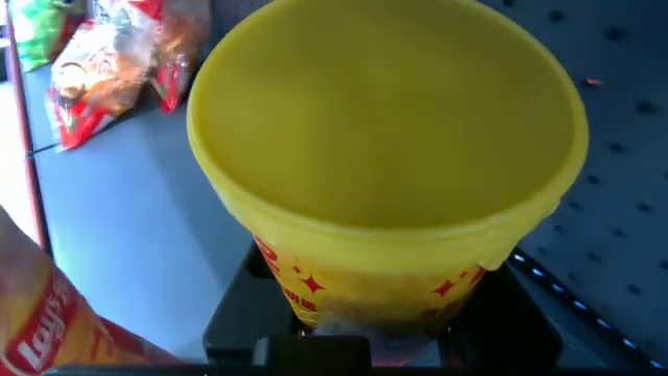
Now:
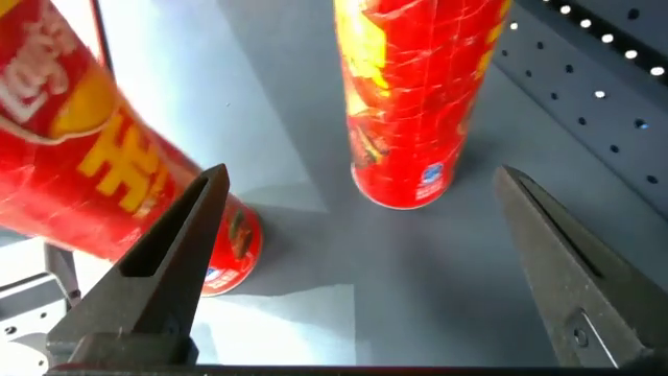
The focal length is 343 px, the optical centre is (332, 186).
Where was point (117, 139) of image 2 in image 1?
[91, 356]
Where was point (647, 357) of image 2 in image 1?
on the gripper
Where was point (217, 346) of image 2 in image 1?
out of view
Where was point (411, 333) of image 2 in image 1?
out of view
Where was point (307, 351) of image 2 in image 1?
out of view
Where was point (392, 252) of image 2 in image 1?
out of view
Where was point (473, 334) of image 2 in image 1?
out of view
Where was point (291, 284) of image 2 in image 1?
out of view
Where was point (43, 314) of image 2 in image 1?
out of view
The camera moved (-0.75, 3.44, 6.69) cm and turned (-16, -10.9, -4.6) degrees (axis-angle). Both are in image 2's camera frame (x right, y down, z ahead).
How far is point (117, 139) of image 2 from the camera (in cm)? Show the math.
In image 1: (91, 356)
Lens distortion: small
Corrected for the turn = (91, 356) rotated by (16, 10.9, 4.6) degrees = (185, 224)
Parallax in y = 224 - 139 = 85 px
Pixels from centre = 224 - 186 = 38 px
Depth = (focal length * move down - pixels from centre * move ahead) / parallax = (343 * 3.44 - 38 * 6.69) / 85 = (1179.92 - 254.22) / 85 = 925.7 / 85 = 10.9 cm
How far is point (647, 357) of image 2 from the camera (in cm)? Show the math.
In image 1: it moves with the camera, so can't triangulate
Depth by eye ≈ 6.3 cm
